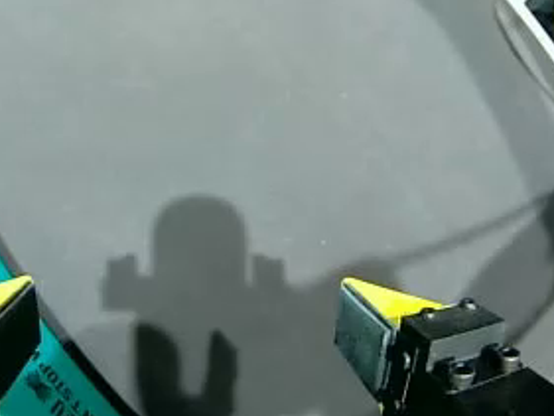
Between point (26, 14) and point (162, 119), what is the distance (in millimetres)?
162

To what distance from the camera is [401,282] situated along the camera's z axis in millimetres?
347

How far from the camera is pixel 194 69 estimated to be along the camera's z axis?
1.058ft

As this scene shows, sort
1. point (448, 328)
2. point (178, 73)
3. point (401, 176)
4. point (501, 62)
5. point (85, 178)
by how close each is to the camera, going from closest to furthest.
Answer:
point (448, 328), point (85, 178), point (178, 73), point (401, 176), point (501, 62)

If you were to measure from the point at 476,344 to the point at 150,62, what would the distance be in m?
0.31

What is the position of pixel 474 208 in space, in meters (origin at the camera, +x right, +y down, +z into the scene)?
(0.193, 0.007, 0.376)

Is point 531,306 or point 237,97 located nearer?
point 237,97

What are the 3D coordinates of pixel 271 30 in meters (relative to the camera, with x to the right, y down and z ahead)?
(-0.002, -0.155, 0.344)

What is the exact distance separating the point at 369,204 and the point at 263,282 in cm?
11.0

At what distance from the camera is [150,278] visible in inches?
11.67

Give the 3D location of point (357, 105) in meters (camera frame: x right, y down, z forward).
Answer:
(0.073, -0.088, 0.356)

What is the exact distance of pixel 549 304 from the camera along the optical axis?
0.39 meters

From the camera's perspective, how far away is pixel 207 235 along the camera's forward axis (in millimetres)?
311

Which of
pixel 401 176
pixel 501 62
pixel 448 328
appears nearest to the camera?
pixel 448 328

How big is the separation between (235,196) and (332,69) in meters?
0.14

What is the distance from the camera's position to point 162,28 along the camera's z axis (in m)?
0.32

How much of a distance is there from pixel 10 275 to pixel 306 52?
1.010ft

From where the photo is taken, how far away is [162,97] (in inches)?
12.33

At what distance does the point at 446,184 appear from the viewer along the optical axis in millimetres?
370

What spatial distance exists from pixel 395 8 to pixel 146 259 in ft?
1.10

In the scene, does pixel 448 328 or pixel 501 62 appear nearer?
pixel 448 328

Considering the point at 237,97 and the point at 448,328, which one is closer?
the point at 448,328

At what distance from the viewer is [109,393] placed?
10.95 inches
